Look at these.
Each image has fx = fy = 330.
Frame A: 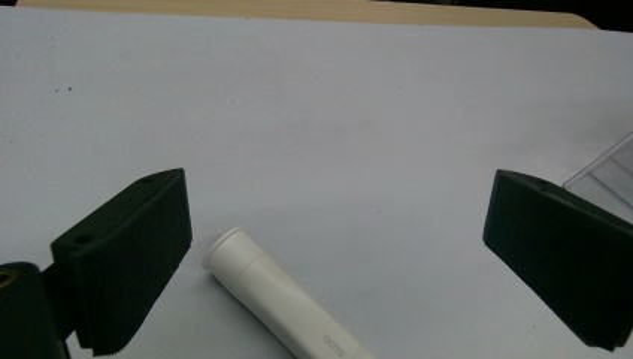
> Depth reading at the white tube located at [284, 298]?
0.143 m
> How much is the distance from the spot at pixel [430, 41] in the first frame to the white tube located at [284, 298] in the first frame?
0.330 m
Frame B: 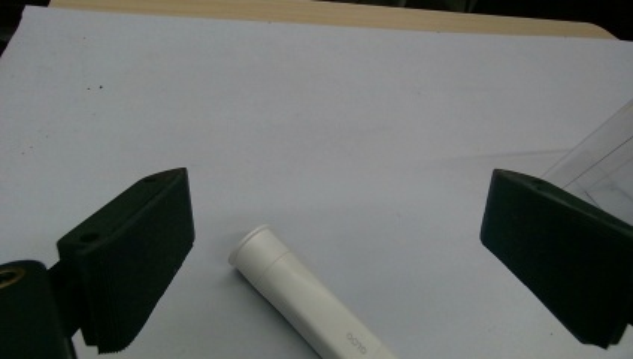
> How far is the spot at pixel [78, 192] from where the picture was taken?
0.179 m
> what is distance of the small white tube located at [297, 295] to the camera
0.147 m
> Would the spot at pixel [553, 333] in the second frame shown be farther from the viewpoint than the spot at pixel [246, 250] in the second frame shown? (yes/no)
Yes
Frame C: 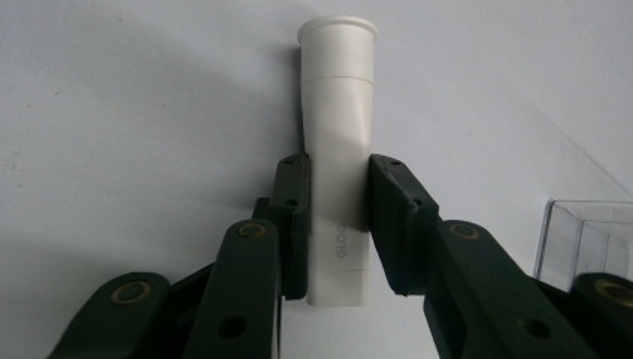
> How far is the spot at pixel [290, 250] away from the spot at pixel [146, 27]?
0.078 m
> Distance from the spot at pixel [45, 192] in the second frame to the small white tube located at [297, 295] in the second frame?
0.149 m
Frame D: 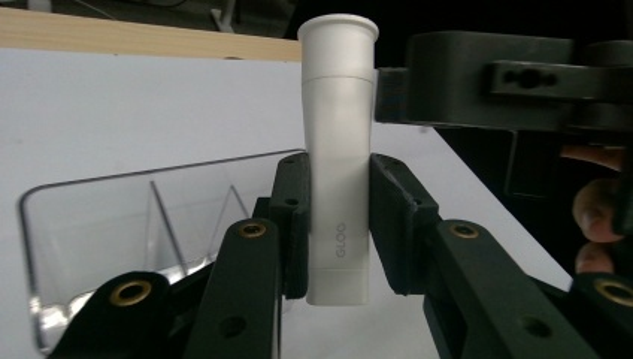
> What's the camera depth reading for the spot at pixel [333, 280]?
0.094 m
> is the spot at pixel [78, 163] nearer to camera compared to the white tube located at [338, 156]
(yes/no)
No
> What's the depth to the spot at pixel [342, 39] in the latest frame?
0.090 m
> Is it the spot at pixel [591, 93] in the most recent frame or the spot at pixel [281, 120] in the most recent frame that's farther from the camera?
The spot at pixel [281, 120] in the most recent frame
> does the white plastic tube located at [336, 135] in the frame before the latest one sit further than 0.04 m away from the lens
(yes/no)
Yes
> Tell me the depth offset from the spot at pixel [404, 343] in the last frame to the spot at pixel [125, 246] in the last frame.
-0.099 m
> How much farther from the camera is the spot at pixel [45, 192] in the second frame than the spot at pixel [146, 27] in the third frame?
0.080 m
